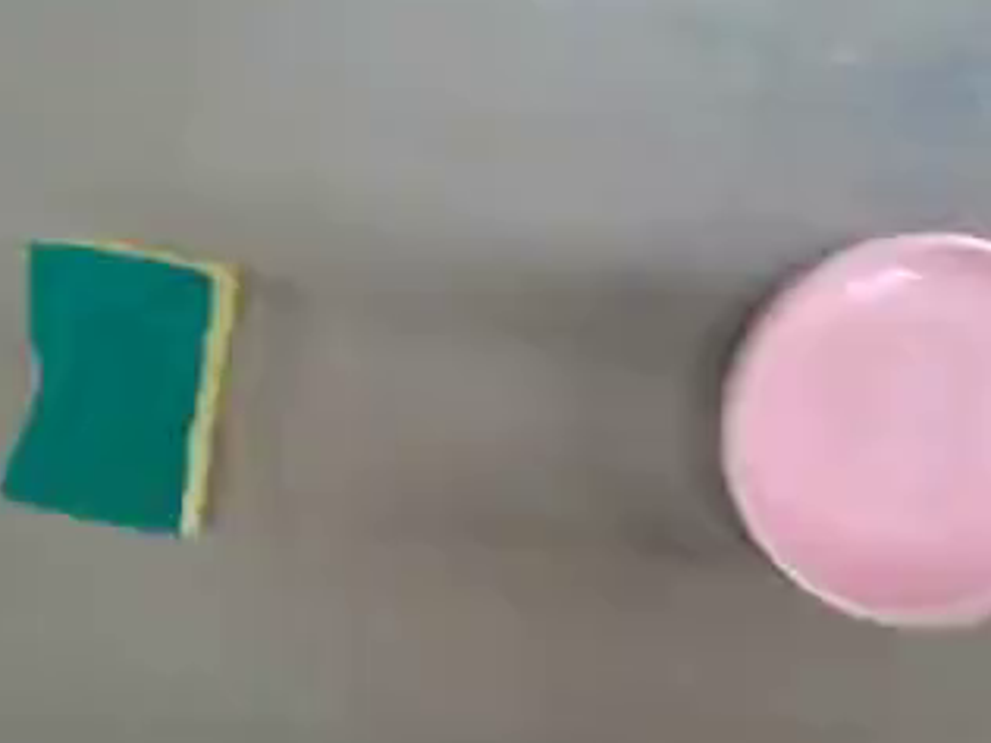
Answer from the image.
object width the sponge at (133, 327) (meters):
0.068
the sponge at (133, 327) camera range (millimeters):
440
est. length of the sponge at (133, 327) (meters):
0.102
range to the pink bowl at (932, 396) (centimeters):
44.5
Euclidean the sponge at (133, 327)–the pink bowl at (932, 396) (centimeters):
29.3
